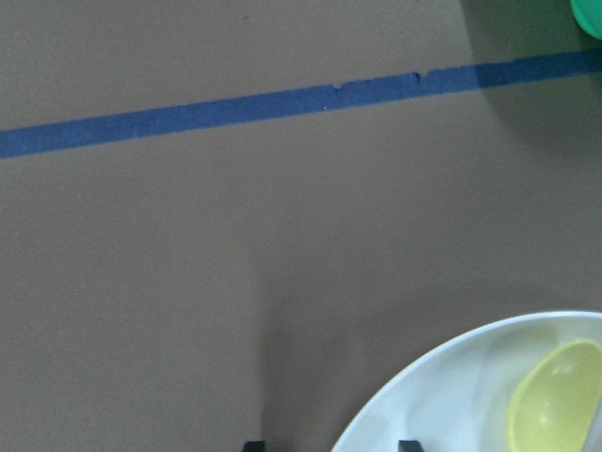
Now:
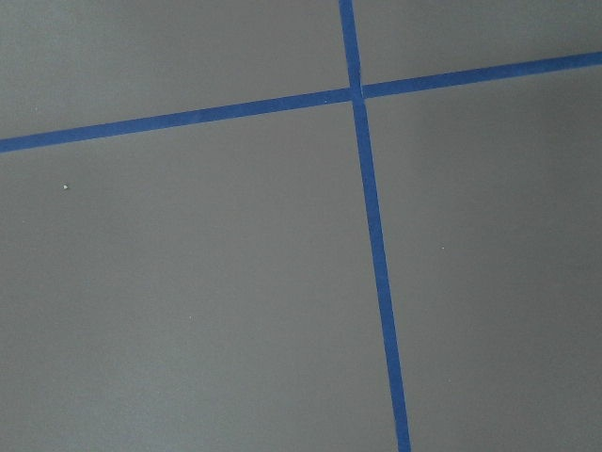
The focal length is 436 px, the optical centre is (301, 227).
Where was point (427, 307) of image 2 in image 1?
out of view
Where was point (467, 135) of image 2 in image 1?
out of view
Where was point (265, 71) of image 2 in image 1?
out of view
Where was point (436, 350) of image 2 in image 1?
out of view
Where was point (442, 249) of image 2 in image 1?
out of view
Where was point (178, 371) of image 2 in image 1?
out of view
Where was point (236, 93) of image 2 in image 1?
out of view
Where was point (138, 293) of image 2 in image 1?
out of view
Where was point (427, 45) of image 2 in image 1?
out of view
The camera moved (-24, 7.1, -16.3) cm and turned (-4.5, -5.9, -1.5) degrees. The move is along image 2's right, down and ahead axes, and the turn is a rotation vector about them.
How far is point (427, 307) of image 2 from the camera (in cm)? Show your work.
Same point in image 1: out of view, so can't triangulate
Estimated depth ≈ 34.2 cm
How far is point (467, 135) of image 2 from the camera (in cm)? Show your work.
Same point in image 1: out of view, so can't triangulate
Estimated depth ≈ 33.3 cm
